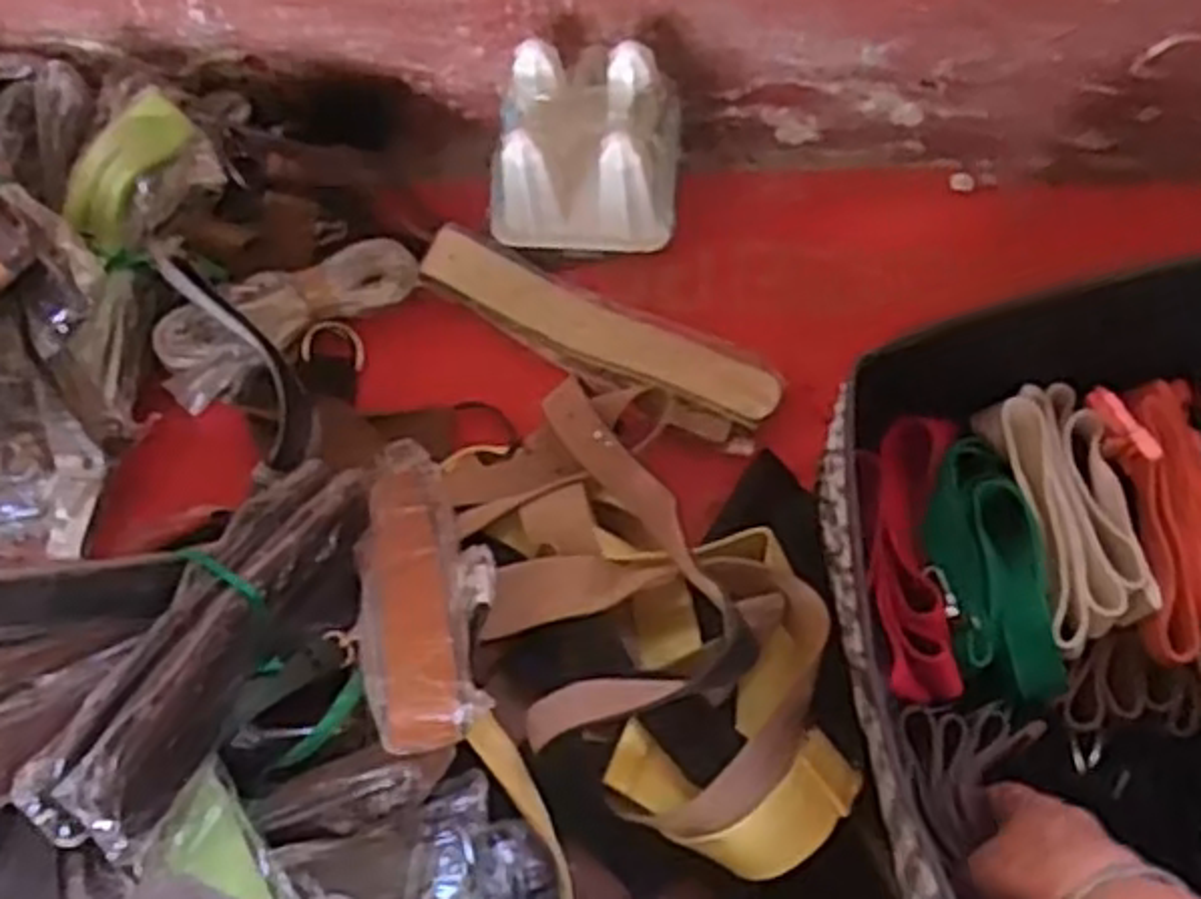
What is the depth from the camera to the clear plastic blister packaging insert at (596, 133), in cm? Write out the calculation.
Edges: (590, 47), (589, 252)
True span across the view ≈ 13.5 cm
Span in the image = √((590 − 589)² + (252 − 47)²) = 205 px
Focal length ≈ 1170 px
Depth = focal length × true span ÷ span in the image = 1170 × 13.5 ÷ 205 = 77.0 cm
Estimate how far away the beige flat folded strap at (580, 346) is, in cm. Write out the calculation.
Edges: (426, 249), (765, 419)
True span across the view ≈ 25.0 cm
Span in the image = √((765 − 426)² + (419 − 249)²) = 379 px
Depth = focal length × true span ÷ span in the image = 1170 × 25.0 ÷ 379 = 77.2 cm
